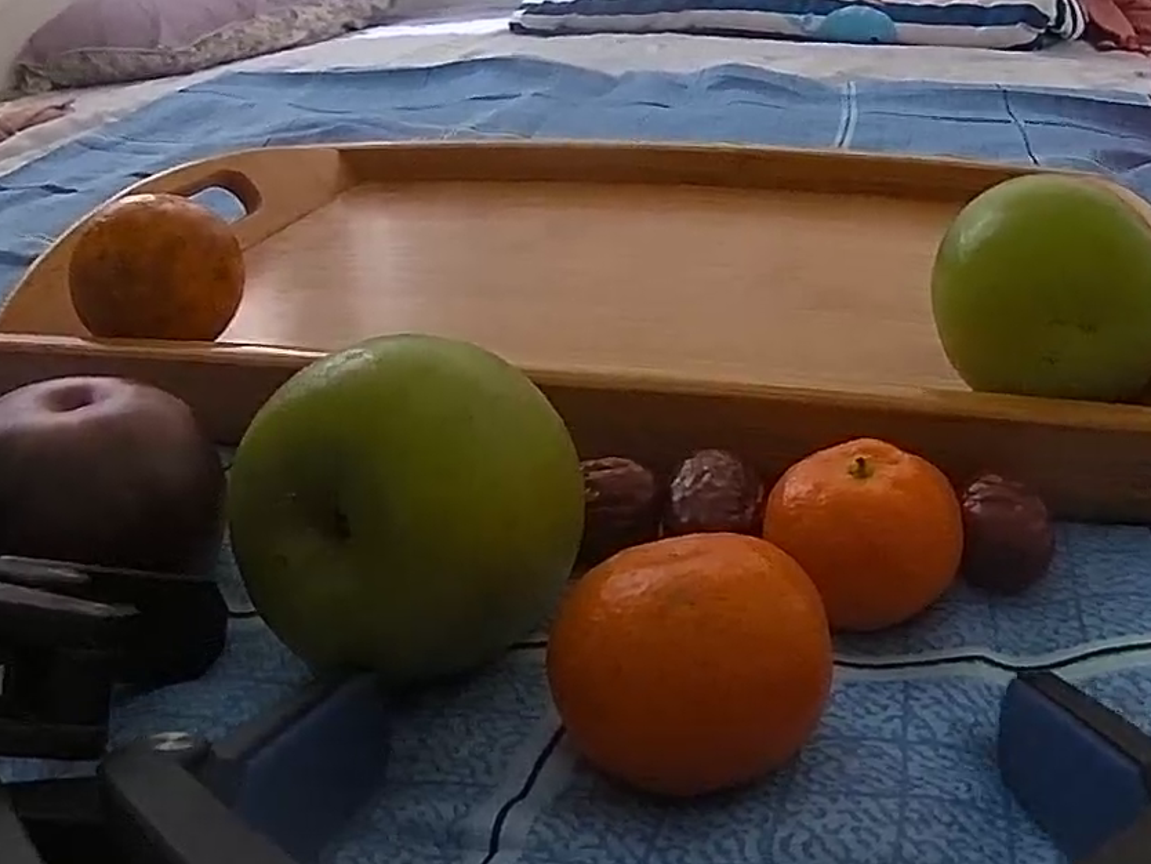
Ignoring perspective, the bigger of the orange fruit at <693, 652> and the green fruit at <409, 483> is the green fruit.
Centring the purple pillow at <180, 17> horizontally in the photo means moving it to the right.
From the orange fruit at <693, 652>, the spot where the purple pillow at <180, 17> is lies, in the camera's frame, 72 centimeters to the left, 62 centimeters up and 112 centimeters forward.
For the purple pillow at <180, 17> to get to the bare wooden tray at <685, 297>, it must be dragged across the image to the right.
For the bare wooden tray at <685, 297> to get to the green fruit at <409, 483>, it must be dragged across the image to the left.
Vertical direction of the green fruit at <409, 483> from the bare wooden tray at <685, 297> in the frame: down
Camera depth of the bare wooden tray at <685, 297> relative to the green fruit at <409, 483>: farther.
